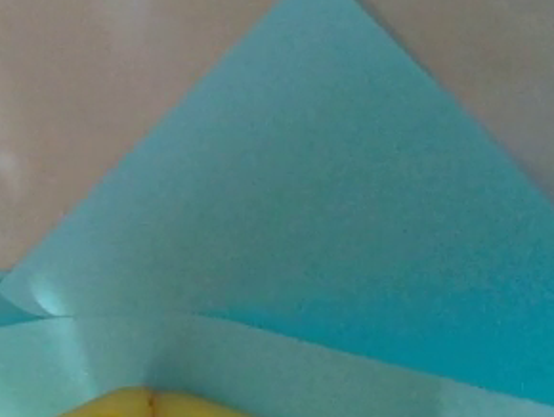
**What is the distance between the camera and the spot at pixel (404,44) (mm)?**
76 mm, roughly.

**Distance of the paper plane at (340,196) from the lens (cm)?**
Estimated at 8.0 cm.

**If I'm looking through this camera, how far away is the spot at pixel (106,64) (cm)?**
Depth: 8.4 cm.

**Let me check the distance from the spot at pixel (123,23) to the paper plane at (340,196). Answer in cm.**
They're about 3.1 cm apart.

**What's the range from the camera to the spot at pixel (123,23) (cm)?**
8.2 cm.

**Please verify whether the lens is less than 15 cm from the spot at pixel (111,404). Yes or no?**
yes

